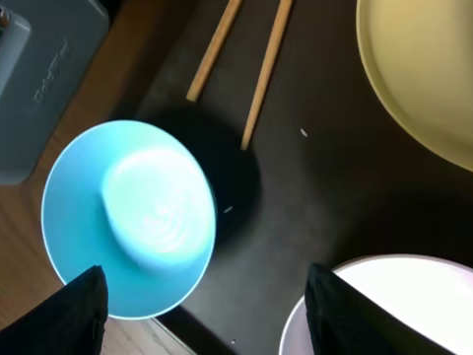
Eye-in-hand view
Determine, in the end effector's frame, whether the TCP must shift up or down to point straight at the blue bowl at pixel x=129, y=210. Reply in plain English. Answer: In the end effector's frame, the vertical direction toward the blue bowl at pixel x=129, y=210 is down.
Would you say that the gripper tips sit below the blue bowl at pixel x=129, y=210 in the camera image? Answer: Yes.
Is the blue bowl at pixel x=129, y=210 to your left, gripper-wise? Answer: Yes.
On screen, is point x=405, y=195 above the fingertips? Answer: Yes.
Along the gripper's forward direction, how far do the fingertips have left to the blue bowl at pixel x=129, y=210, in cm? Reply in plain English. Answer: The forward distance from the fingertips along the gripper's axis to the blue bowl at pixel x=129, y=210 is 13.6 cm.
